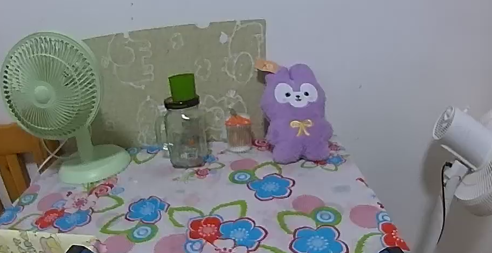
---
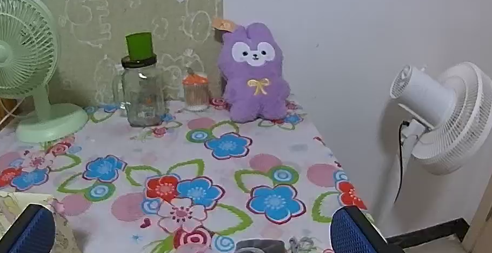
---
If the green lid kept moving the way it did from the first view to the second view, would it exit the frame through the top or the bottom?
The top
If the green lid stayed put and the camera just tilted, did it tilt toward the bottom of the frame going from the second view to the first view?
No
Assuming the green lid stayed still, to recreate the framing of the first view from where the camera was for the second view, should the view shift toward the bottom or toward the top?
Toward the top
